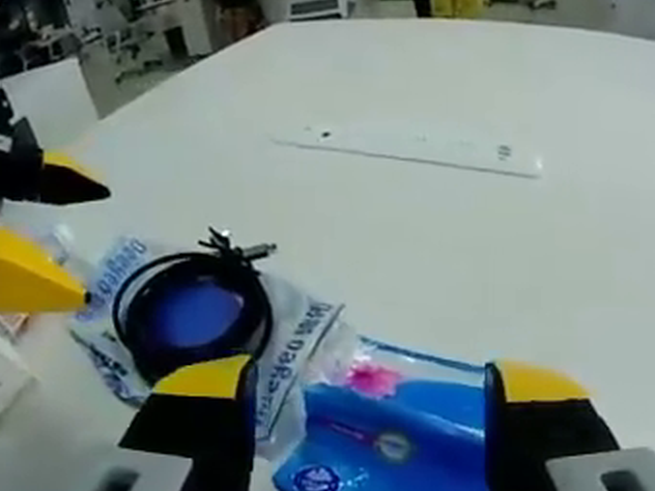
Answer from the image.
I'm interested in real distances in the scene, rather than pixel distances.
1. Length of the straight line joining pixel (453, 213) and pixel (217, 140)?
32.7 cm
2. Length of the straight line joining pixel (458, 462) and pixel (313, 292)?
15.5 cm
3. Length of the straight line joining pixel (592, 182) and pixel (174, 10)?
458.4 cm
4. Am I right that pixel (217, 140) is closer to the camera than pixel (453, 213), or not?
no
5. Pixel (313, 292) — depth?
28.4 cm
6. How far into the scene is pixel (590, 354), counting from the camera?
20.2 cm
